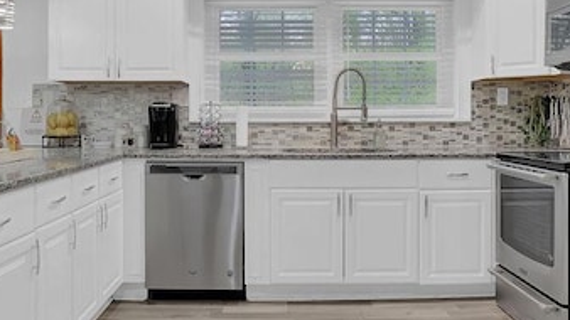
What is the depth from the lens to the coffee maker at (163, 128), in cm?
386.1
